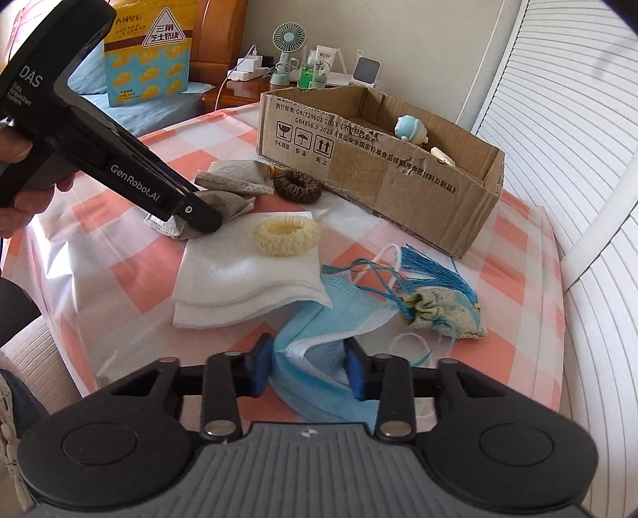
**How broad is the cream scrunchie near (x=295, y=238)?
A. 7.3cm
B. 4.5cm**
B

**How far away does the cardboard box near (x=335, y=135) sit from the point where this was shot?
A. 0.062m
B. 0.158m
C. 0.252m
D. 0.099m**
C

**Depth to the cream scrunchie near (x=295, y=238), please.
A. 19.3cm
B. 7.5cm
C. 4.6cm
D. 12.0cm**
A

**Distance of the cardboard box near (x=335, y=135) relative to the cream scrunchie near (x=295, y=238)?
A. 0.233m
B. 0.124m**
B

